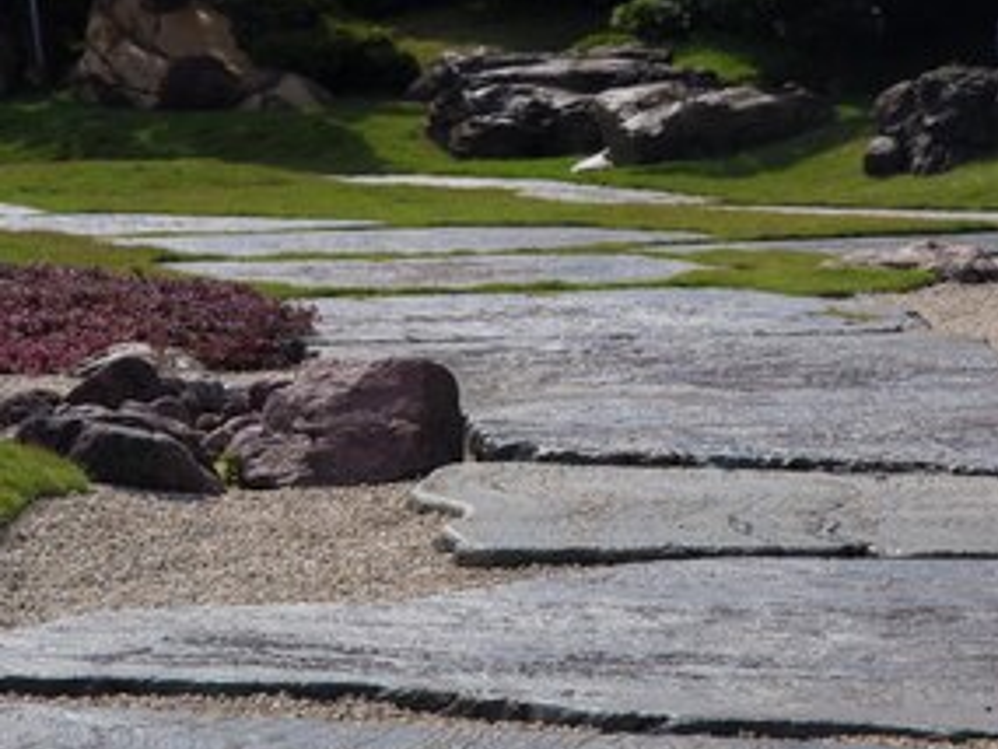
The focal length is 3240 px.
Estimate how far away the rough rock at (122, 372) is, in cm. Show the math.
Opposite edges: (68, 390), (166, 371)
Actual size ≈ 29.9 cm
Size in pixels = sqrt((166 - 68)^2 + (390 - 371)^2) = 100 px
Distance from the camera = focal length * actual size / size in pixels = 3240 * 29.9 / 100 = 968.8 cm
